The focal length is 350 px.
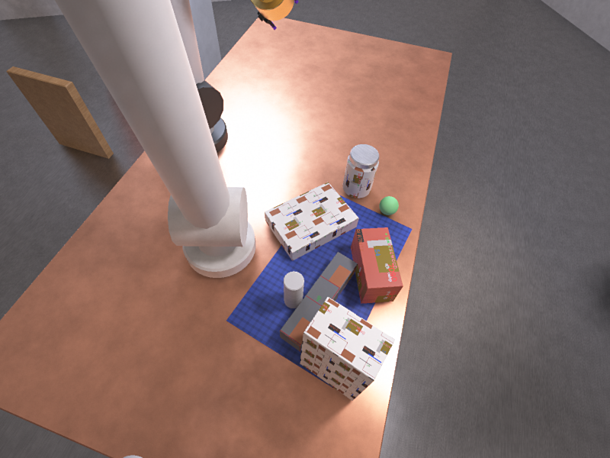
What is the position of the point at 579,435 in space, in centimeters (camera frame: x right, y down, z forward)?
(106.2, 79.7, 133.9)

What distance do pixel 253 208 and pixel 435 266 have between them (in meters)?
1.238

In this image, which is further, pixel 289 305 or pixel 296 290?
pixel 289 305

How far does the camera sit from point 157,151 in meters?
0.397

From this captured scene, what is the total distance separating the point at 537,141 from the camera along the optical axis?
7.430 ft

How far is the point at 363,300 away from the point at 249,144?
49.4 centimetres

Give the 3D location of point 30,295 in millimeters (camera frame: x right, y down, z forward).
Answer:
(-513, 125, 647)

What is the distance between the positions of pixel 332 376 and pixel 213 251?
30.7 centimetres

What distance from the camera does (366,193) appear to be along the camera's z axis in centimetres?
79.1

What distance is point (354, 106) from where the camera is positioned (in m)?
0.989

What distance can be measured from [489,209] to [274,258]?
1657 millimetres

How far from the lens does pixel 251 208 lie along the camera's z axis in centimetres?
77.6

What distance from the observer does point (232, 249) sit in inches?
26.53

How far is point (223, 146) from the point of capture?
874 mm

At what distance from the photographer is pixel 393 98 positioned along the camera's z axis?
101.7cm

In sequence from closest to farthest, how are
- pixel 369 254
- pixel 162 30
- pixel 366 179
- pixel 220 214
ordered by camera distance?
pixel 162 30 → pixel 220 214 → pixel 369 254 → pixel 366 179

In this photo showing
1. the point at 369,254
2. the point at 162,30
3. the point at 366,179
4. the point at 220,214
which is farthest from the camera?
the point at 366,179

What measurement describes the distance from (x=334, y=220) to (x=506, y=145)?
2023 millimetres

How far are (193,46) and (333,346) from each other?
2.019 feet

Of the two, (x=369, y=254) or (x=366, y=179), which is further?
(x=366, y=179)

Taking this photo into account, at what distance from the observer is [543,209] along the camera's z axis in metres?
1.951

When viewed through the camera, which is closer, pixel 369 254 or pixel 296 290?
pixel 296 290

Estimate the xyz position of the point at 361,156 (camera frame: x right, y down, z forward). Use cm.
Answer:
(11.7, -15.2, 72.3)
